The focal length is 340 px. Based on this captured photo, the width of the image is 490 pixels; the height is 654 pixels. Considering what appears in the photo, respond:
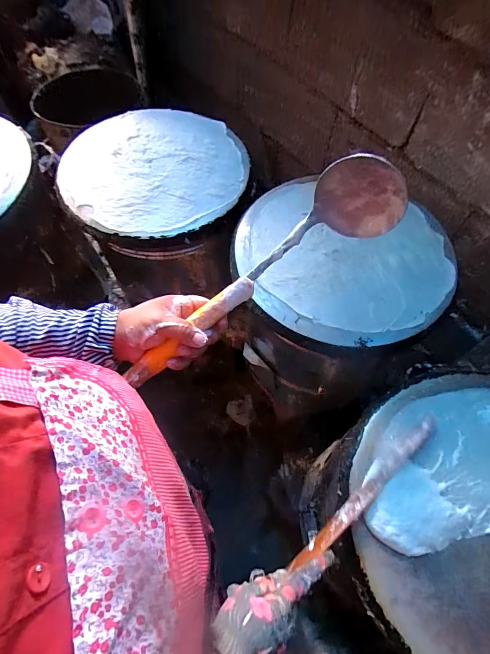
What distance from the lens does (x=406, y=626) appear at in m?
0.363

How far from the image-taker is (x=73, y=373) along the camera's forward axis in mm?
248

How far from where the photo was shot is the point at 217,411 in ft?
4.506

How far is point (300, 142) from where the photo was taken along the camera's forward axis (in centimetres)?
106.4

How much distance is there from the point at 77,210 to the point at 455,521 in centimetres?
75.8

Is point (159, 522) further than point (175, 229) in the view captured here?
No

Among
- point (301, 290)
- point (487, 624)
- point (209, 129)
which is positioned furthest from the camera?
point (209, 129)

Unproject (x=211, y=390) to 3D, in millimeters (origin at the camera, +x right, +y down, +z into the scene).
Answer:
(-141, 268, 1420)

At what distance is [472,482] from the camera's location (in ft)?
1.374

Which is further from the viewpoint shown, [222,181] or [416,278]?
[222,181]

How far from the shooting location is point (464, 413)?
46.4 centimetres

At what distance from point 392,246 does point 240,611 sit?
56.6 centimetres

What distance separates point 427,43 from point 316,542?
849mm

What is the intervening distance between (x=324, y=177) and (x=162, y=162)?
0.449m

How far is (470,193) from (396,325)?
1.221 feet

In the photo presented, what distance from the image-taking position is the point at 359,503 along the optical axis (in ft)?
1.327

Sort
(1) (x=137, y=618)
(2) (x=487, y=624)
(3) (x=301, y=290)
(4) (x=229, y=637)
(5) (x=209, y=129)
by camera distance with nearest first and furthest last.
(1) (x=137, y=618) → (4) (x=229, y=637) → (2) (x=487, y=624) → (3) (x=301, y=290) → (5) (x=209, y=129)

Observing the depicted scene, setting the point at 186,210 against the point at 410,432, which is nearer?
the point at 410,432

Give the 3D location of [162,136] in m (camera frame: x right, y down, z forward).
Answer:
(-0.172, -0.393, 0.734)

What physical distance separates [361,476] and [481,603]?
179mm

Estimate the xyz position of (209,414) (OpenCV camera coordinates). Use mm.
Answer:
(-144, 357, 1366)

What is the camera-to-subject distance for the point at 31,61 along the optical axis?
4.240 ft

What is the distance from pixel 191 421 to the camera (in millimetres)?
1359
